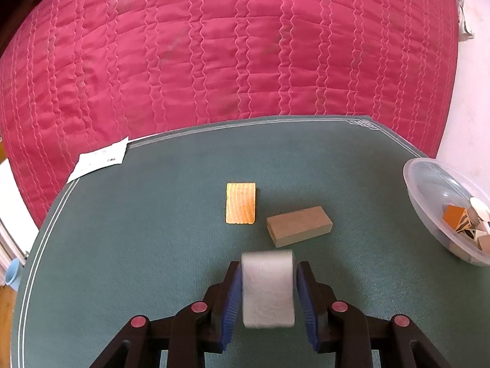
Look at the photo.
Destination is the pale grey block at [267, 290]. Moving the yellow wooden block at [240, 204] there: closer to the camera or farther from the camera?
Closer.
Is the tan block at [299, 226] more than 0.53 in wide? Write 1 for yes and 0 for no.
1
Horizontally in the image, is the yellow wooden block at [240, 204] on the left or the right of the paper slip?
Right.
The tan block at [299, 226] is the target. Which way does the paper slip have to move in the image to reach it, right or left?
Right.
